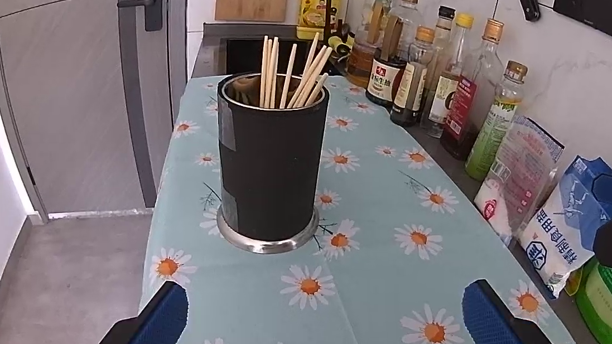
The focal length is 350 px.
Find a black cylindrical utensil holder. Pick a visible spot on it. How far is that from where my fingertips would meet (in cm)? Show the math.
Where the fingertips would meet: pixel (327, 278), depth ~ 13.1 cm
Black cylindrical utensil holder: pixel (271, 151), depth ~ 30.0 cm
Ahead = object depth - fingertip depth = 30.0 - 13.1 = 16.9 cm
Right of the fingertips ~ -5.0 cm
Down from the fingertips ~ -6.8 cm
Total distance = sqrt(ahead**2 + right**2 + down**2) = sqrt(16.9**2 + (-5.0)**2 + (-6.8)**2) = 18.9 cm
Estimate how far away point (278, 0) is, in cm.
110.7
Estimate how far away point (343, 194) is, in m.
0.47
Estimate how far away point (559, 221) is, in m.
0.36
